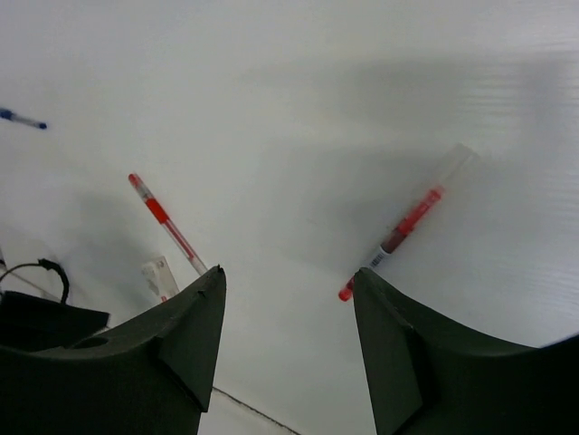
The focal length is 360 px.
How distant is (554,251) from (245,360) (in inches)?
11.56

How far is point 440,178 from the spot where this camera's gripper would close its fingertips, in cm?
12.4

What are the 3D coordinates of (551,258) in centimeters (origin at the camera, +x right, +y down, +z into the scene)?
(14.3, 2.1, 19.8)

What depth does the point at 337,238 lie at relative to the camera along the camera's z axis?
27.0 cm

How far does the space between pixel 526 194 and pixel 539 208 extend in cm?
1.0

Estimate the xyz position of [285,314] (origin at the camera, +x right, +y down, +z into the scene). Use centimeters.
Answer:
(-1.0, 8.3, 32.1)

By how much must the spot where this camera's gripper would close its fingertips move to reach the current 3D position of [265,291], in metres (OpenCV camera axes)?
(-0.025, 0.042, 0.179)

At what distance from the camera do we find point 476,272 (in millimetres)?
222

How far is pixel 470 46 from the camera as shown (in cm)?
19.1

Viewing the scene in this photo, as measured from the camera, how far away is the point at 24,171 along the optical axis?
21.33 inches

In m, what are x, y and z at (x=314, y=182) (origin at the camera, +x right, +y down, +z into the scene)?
(0.014, -0.029, 0.268)

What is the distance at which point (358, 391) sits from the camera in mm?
300

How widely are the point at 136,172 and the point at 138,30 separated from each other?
140 mm

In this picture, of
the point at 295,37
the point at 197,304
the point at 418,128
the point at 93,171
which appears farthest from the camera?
the point at 93,171

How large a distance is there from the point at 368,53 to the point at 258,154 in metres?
0.114

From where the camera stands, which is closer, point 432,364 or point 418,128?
point 432,364

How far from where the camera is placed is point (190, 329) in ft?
0.311

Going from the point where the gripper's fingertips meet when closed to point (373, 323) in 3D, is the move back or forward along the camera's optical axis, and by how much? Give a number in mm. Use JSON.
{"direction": "back", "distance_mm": 36}

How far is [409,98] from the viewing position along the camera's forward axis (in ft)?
0.706

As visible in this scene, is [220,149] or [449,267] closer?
[449,267]

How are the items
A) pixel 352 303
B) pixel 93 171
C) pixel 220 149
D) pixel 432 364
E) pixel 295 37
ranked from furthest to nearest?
pixel 93 171 → pixel 220 149 → pixel 352 303 → pixel 295 37 → pixel 432 364

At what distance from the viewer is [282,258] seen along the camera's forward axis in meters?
0.306

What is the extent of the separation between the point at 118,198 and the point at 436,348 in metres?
0.427

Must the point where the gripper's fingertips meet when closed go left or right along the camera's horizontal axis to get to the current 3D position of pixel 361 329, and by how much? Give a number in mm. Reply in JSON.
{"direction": "right", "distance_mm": 27}

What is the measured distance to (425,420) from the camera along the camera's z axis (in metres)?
0.071

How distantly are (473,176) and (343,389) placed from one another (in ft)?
0.689

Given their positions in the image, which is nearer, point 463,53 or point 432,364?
point 432,364
